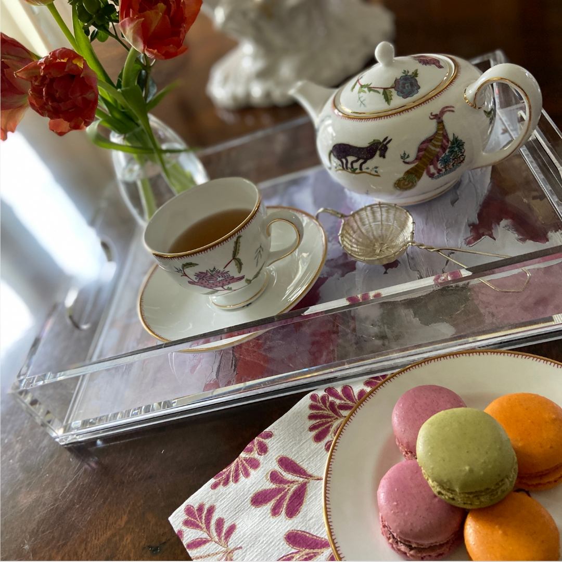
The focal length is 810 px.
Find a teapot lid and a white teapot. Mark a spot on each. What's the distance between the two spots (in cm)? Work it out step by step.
Teapot lid: pixel (394, 84), depth ~ 57.8 cm
White teapot: pixel (412, 122), depth ~ 57.2 cm
Offset in the image plane ~ 3.1 cm
Depth offset = 57.8 - 57.2 = 0.6 cm
Distance = sqrt(offset in the image plane**2 + depth offset**2) = sqrt(3.1**2 + 0.6**2) = 3.2 cm
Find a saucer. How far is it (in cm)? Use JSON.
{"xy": [206, 317], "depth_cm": 63.0}
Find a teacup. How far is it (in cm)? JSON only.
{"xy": [226, 253], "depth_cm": 57.9}
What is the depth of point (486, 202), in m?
0.62
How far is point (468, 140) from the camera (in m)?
0.58
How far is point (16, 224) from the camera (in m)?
0.80
